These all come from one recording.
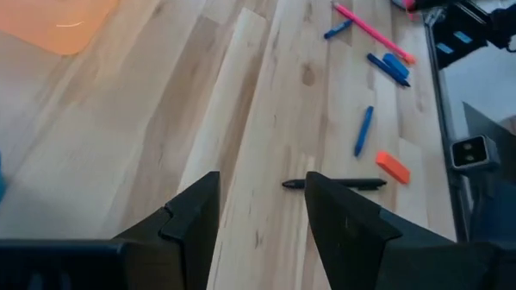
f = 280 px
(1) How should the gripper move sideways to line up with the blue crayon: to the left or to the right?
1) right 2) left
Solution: 1
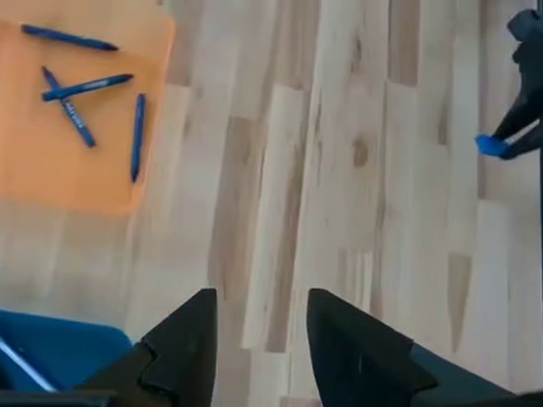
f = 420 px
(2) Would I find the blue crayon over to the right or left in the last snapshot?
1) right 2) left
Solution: 2
